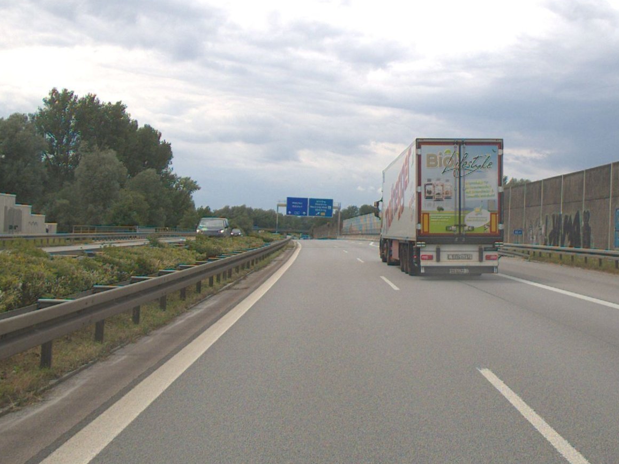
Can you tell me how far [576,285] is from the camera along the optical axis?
22.5 m

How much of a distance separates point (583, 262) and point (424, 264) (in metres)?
10.7

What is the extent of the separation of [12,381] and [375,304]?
1002 cm

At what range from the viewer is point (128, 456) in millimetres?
5989

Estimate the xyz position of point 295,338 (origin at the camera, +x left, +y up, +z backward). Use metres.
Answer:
(0.20, -1.41, -12.13)

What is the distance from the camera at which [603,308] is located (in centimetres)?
1602

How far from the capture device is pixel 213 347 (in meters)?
11.2

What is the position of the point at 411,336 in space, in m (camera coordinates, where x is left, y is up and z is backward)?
(-1.43, -1.40, -12.07)

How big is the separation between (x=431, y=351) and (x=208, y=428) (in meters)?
4.65

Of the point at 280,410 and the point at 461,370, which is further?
the point at 461,370

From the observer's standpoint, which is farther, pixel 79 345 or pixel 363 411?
pixel 79 345

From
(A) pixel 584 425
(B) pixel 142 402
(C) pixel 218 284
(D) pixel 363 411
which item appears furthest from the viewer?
(C) pixel 218 284

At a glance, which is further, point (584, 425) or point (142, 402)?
point (142, 402)

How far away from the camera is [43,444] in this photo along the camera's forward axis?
637 centimetres

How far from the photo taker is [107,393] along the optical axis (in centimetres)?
827

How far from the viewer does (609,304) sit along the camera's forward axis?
16800 mm

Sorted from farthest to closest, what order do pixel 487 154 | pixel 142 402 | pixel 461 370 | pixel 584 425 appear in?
pixel 487 154
pixel 461 370
pixel 142 402
pixel 584 425

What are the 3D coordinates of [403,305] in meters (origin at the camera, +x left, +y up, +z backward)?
(-1.85, -1.38, -16.87)

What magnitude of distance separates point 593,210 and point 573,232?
3.23 meters

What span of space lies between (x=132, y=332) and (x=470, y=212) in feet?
46.9

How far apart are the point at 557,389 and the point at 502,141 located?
55.6 feet

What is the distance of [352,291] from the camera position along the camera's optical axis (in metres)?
20.8

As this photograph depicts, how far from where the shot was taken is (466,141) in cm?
2412
